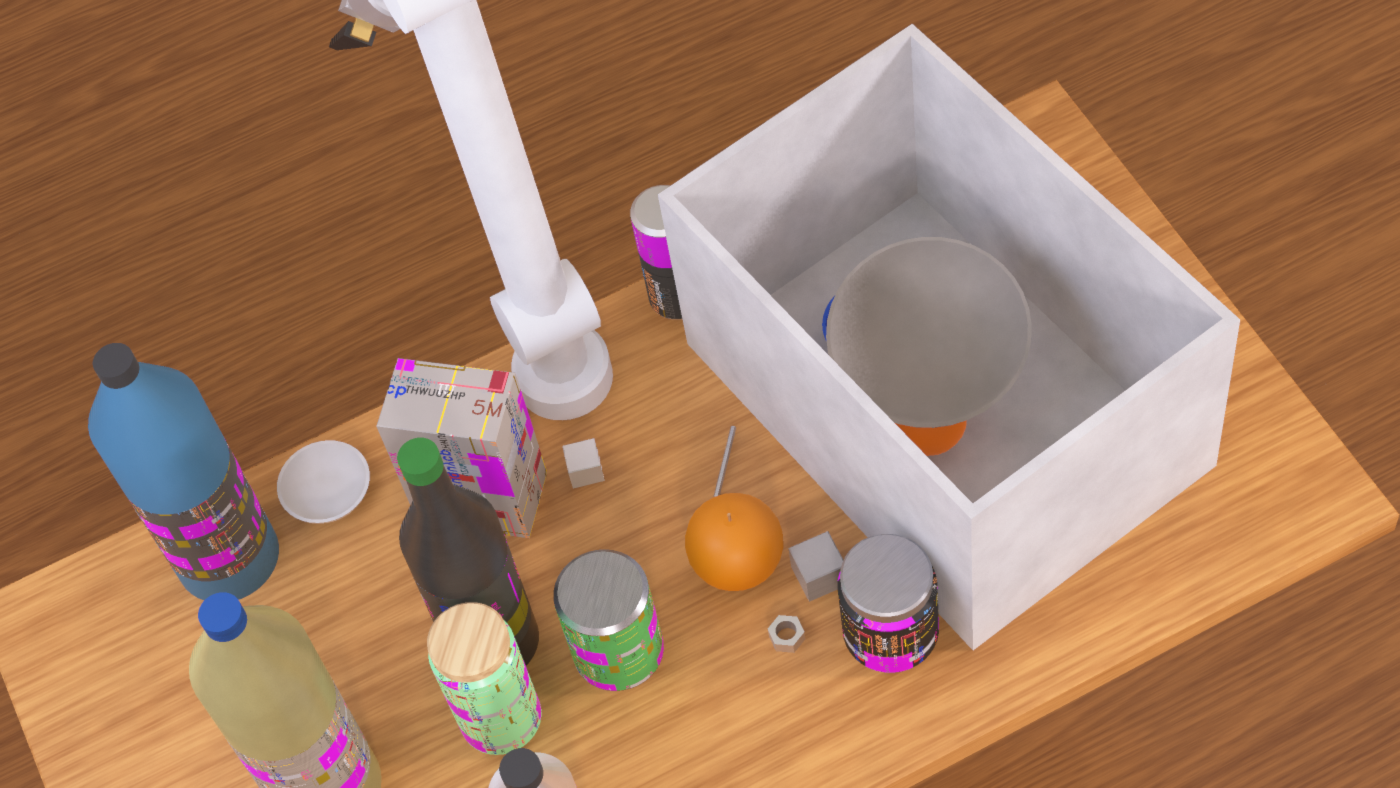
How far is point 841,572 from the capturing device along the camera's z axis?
6.009ft

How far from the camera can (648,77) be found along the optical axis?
3.20 meters

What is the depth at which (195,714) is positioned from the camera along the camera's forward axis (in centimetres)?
193.8

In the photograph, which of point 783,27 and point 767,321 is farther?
point 783,27

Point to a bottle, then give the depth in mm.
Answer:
(180, 475), 1819 mm

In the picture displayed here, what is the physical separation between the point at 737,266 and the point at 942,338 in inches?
8.24

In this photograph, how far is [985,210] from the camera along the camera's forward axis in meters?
2.03

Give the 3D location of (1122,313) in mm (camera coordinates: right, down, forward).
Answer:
(339, -65, 1917)

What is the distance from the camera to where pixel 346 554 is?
200.1cm

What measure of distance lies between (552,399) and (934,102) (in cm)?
40.5

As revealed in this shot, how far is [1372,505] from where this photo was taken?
1927 millimetres

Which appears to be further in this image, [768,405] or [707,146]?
[707,146]

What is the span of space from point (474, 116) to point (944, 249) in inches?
16.58

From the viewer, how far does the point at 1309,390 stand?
9.343 ft

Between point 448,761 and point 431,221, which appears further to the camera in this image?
point 431,221

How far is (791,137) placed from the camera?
1.94 metres

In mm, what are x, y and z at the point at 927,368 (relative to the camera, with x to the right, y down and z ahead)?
(185, -21, 1949)

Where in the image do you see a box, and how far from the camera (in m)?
(469, 434), 1.859 m

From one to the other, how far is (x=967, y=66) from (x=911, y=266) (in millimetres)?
1247
